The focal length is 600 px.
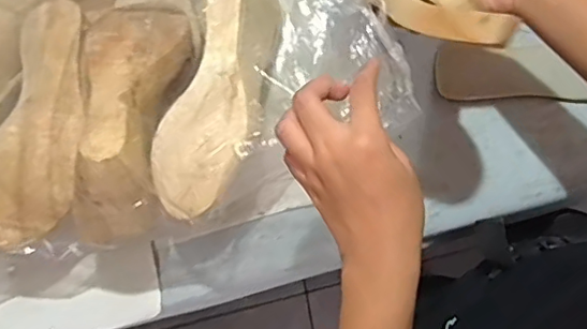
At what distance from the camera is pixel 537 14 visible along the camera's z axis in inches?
16.98

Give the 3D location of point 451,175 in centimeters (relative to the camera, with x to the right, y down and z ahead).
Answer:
(15.8, 1.1, 58.5)

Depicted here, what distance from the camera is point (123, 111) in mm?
507

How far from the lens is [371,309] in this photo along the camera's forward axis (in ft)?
1.215

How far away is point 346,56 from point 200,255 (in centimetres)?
26.7

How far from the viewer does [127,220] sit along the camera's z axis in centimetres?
51.4

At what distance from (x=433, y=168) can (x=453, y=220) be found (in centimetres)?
5.4

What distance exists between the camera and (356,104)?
381 mm

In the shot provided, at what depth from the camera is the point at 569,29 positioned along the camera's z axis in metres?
0.415

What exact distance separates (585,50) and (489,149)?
0.186 m

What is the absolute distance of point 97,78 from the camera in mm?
531

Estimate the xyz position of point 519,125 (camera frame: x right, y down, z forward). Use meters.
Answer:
(0.228, -0.037, 0.574)

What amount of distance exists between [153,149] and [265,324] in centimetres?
106.2

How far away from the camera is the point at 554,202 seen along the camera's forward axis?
55.8 centimetres

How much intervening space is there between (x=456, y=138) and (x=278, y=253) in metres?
0.203

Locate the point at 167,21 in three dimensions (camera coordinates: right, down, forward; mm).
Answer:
(-110, -134, 584)

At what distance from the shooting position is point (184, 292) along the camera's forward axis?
2.037 feet

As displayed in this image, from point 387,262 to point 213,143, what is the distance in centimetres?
21.2
